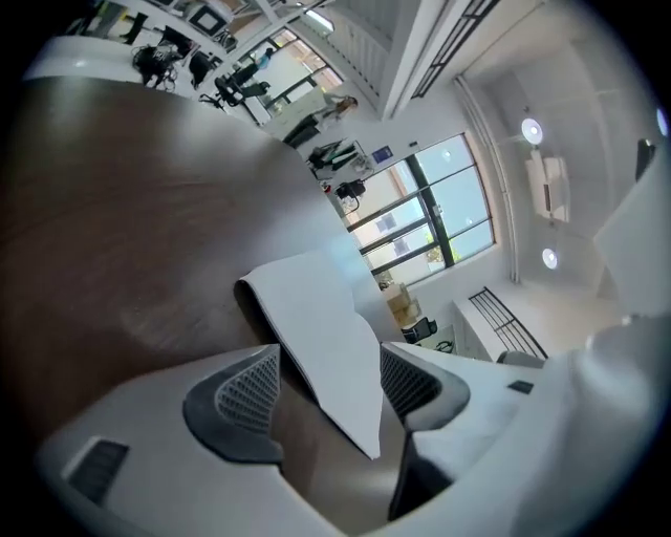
Measure how much further back the point at (401, 198) is relative to the point at (339, 165). Give it in metres. Tell me briefly.
Answer: 0.81 metres farther.
What depth does the camera see the point at (223, 315) at in metres? Tell me briefly.
Answer: Its depth is about 0.15 metres.
Tell me the distance from the viewpoint to the point at (208, 325). Give it in metres. Tell me briefly.
Answer: It's roughly 0.13 metres from the lens.
The point at (379, 186) is how far from the camera in metres? Tell me briefly.
Answer: The point at (379, 186) sits about 3.87 metres away.
How far does the point at (379, 186) sit from the point at (450, 335) in metres? Tell me briefly.
Answer: Best guess: 6.19 metres.
Please tell me the depth of the point at (450, 335) as seen from the camera. Give it in metres. Tell me briefly.
Answer: Estimated at 5.28 metres.
